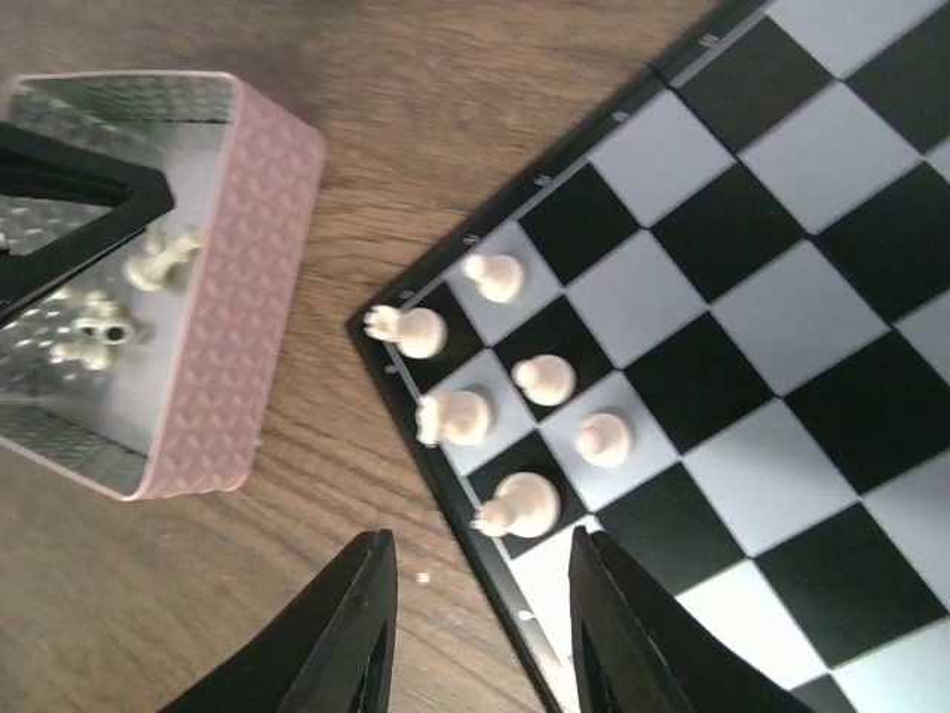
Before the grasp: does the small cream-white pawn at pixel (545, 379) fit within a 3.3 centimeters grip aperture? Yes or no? Yes.
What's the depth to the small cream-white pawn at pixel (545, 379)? Approximately 17.5 centimeters.
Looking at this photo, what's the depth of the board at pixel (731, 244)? Approximately 16.8 centimeters.
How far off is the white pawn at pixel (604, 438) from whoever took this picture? Approximately 16.9 centimeters.
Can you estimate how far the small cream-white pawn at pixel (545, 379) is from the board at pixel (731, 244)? Approximately 6.7 centimeters.
